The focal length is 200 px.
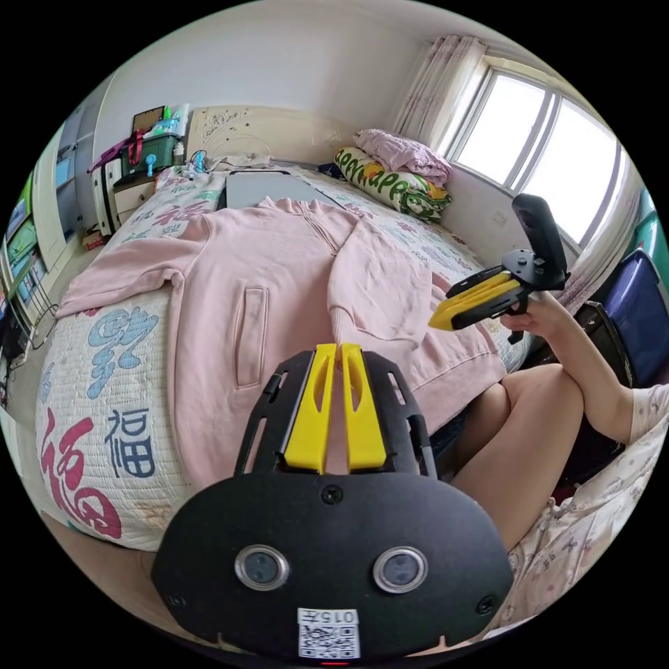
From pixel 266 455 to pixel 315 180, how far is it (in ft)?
5.455

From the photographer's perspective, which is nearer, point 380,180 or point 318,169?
point 380,180

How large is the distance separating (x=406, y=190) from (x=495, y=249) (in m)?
0.832

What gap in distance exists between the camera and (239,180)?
79.0 cm

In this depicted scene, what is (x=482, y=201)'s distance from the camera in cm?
107.4

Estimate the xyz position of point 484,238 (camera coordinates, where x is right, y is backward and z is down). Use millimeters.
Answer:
(1196, -1187, -827)

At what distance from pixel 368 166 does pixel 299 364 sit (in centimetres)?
189.2

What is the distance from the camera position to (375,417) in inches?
2.96

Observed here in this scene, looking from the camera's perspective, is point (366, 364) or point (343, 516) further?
point (366, 364)

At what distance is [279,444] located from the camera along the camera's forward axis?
6.5cm

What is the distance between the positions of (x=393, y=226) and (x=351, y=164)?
1.228m

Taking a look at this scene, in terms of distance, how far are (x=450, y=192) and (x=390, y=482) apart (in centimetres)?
208.4

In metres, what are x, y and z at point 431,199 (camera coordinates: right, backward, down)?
(0.777, -1.248, -1.158)

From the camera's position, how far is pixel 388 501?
0.042 m

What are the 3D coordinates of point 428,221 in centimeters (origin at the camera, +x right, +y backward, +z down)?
(78.6, -138.4, -102.2)

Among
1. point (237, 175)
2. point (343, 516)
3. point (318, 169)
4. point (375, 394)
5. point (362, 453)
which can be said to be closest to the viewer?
point (343, 516)

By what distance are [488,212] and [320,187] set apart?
4.308 feet

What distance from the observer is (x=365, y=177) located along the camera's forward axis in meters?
1.274

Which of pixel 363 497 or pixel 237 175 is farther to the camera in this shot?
pixel 237 175

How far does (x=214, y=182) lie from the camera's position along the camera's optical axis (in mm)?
734

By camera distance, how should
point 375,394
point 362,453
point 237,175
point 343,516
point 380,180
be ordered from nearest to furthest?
1. point 343,516
2. point 362,453
3. point 375,394
4. point 237,175
5. point 380,180

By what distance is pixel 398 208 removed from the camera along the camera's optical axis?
123.8 cm

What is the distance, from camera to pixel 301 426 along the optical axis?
0.072 meters
